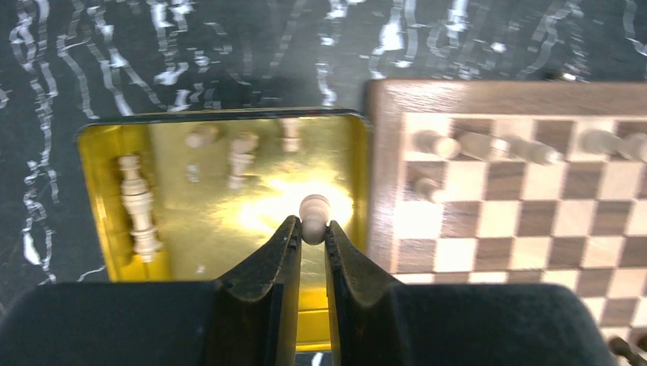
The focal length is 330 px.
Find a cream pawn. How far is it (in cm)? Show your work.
Position in the image: (313, 207)
Edge pixels: (300, 219), (330, 219)
Span in the image = 330 - 300 = 30 px
Real span ≈ 1.3 cm
Depth = focal length · real span / span in the image = 330 · 1.3 / 30 = 14.3 cm
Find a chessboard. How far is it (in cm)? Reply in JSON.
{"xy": [496, 97], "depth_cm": 22.3}
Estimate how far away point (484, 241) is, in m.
0.251
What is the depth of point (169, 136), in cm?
23.6
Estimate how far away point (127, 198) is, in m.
0.228
